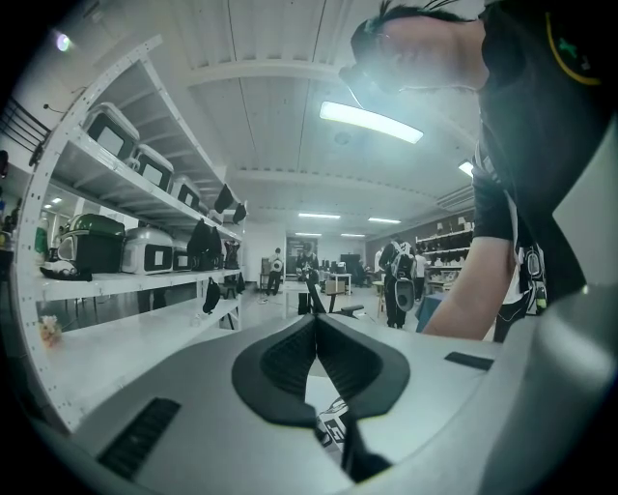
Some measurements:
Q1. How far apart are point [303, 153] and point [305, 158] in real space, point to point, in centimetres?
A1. It's about 12.8 cm.

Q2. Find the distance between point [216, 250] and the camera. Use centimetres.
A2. Roughly 105.2 cm from the viewpoint.

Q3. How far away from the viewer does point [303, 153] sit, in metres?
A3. That's 2.103 m.

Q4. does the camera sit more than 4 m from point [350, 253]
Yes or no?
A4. Yes

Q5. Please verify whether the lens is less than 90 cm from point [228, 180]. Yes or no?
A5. No

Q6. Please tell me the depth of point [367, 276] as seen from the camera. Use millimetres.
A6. Estimated at 4964 mm.

